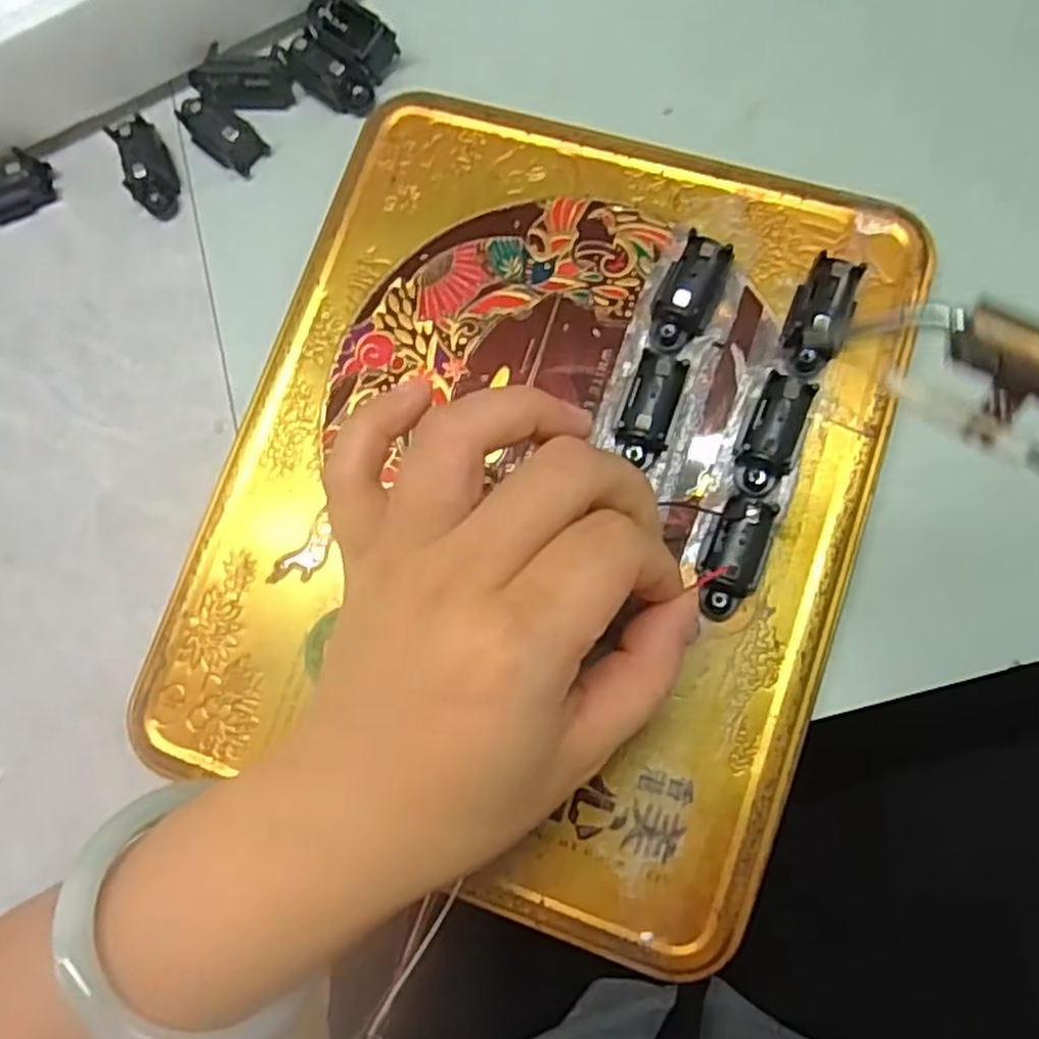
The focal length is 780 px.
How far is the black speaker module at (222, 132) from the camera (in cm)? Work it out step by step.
Endpoints: (184, 100), (256, 164)
Physical size ≈ 3.5 cm
Apparent size = √((256 - 184)² + (164 - 100)²) = 96 px
Distance = focal length × physical size / apparent size = 780 × 3.5 / 96 = 28.4 cm
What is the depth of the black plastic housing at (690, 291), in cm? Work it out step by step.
Endpoints: (716, 240), (660, 351)
Physical size ≈ 3.8 cm
Apparent size = √((716 - 660)² + (351 - 240)²) = 124 px
Distance = focal length × physical size / apparent size = 780 × 3.8 / 124 = 23.9 cm
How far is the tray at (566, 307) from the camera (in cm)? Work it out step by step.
Endpoints: (716, 160), (465, 902)
Physical size ≈ 23.8 cm
Apparent size = √((716 - 465)² + (902 - 160)²) = 783 px
Distance = focal length × physical size / apparent size = 780 × 23.8 / 783 = 23.7 cm
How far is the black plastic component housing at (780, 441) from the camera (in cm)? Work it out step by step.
Endpoints: (791, 375), (751, 496)
Physical size ≈ 3.7 cm
Apparent size = √((791 - 751)² + (496 - 375)²) = 127 px
Distance = focal length × physical size / apparent size = 780 × 3.7 / 127 = 22.7 cm
